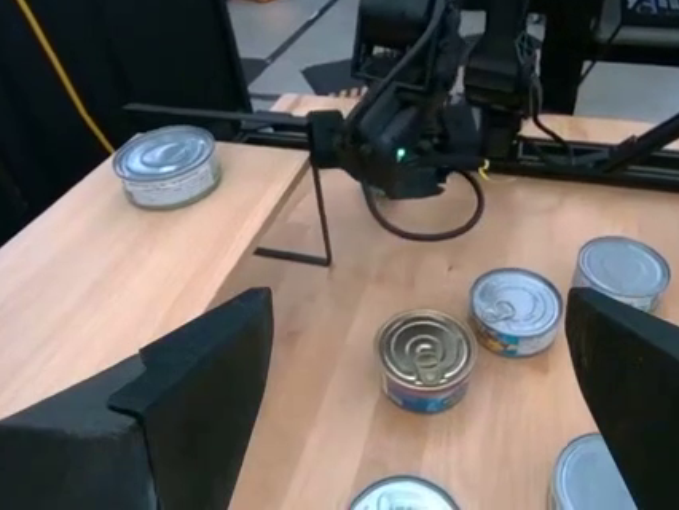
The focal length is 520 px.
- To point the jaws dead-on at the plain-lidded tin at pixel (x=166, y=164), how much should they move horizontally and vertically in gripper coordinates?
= left by 17.3 centimetres / down by 3.8 centimetres
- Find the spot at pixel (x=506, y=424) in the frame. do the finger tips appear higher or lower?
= higher
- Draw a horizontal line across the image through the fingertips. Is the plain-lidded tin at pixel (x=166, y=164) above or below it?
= above
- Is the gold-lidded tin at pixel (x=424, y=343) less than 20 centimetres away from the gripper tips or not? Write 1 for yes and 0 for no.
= 0
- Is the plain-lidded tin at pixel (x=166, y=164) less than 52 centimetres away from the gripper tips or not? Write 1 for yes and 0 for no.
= 1
